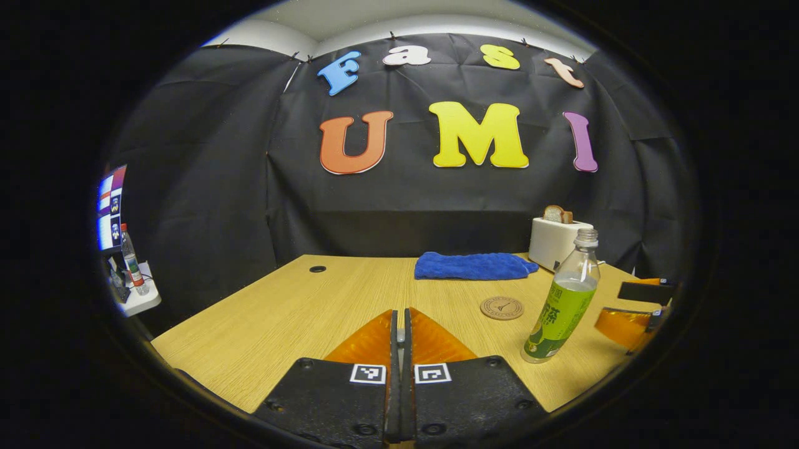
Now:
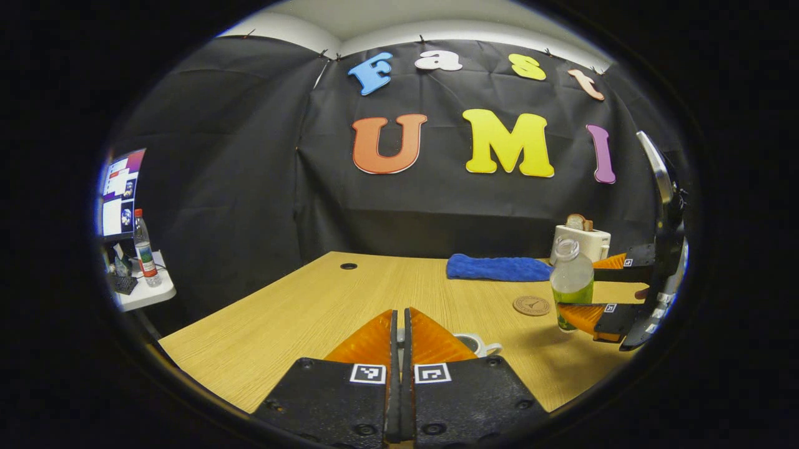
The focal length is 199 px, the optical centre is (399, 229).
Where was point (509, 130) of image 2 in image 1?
[478, 121]
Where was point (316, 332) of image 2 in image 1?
[275, 335]
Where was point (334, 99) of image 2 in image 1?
[303, 101]
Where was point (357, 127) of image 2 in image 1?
[324, 128]
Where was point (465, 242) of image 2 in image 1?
[437, 239]
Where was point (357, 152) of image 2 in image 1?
[324, 153]
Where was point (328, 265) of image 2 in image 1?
[297, 268]
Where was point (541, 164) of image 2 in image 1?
[514, 155]
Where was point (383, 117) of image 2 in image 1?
[349, 116]
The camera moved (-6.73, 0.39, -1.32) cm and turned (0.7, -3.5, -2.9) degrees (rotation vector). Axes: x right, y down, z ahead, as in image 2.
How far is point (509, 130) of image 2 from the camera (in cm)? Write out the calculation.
In image 1: (478, 121)
Lens distortion: too large to triangulate
Estimated depth ≈ 56.6 cm
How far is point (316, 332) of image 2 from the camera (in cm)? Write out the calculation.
In image 1: (275, 335)
Lens distortion: too large to triangulate
Estimated depth ≈ 26.2 cm
